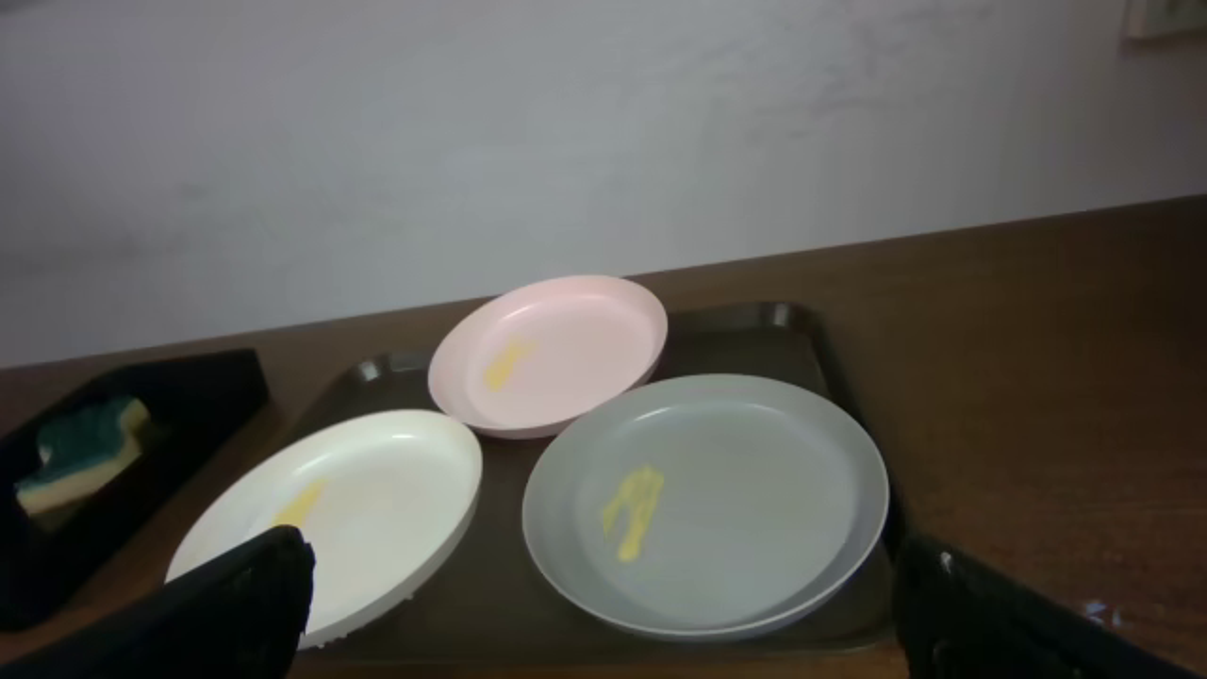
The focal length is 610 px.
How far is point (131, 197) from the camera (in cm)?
66.3
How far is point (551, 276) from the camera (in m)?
0.65
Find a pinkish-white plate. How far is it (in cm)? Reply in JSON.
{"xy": [555, 347], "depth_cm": 50.5}
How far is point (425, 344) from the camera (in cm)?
59.1
